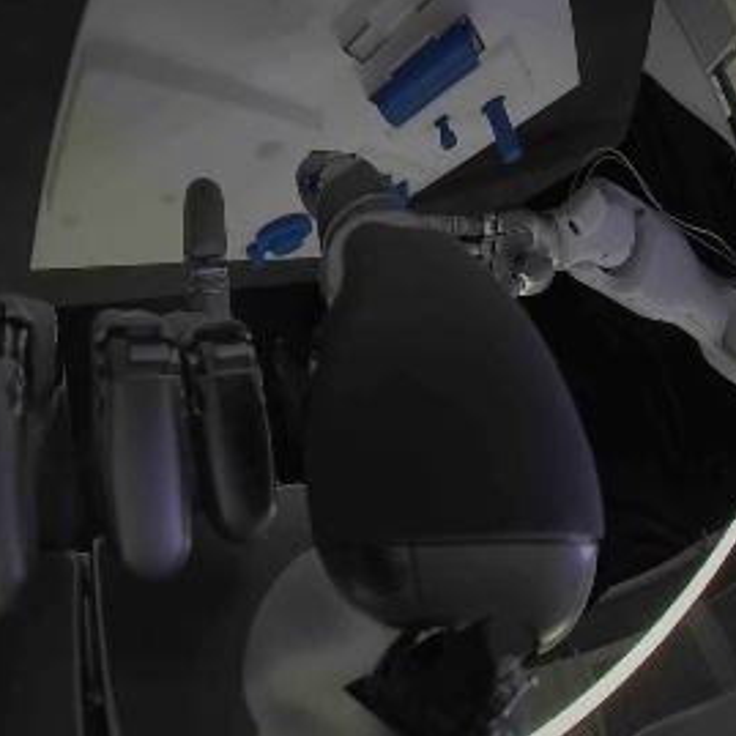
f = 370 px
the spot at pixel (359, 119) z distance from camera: 23 cm
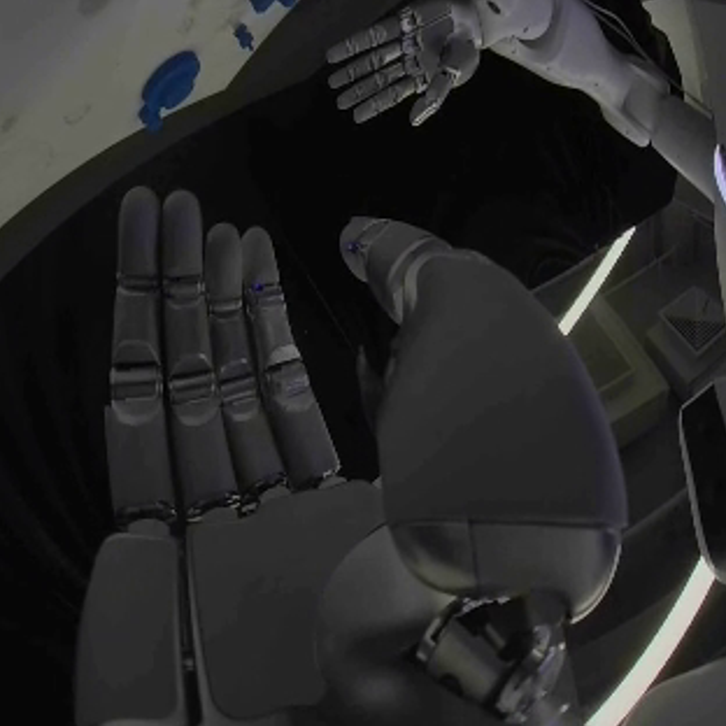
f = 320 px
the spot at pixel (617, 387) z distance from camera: 220 cm
